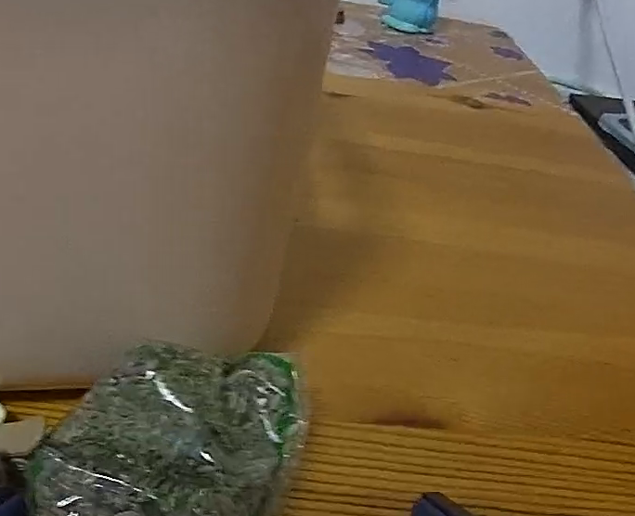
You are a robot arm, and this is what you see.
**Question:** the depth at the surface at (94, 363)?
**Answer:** 16.9 centimeters

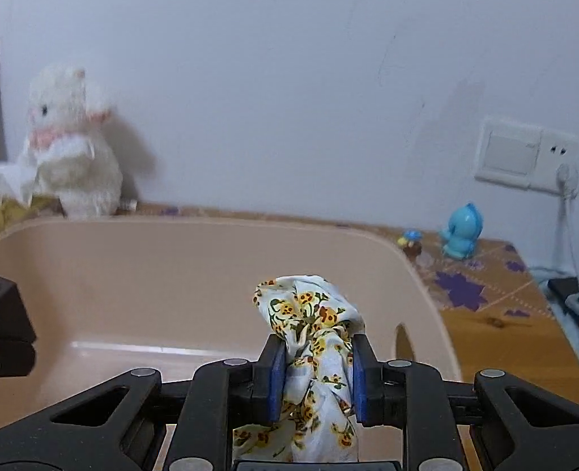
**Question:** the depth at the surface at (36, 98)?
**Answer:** 48.9 centimeters

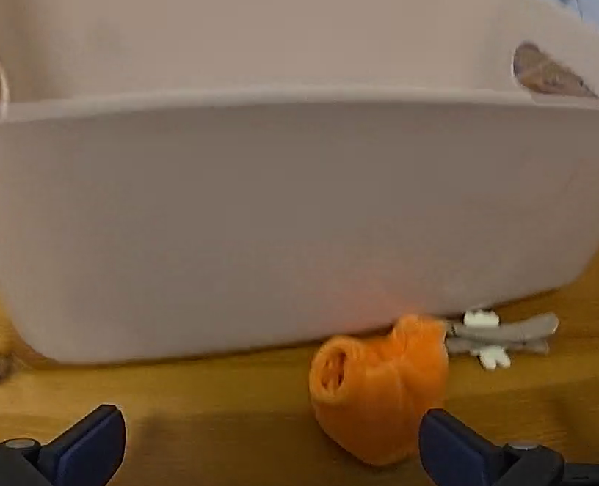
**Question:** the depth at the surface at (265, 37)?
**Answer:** 32.2 centimeters

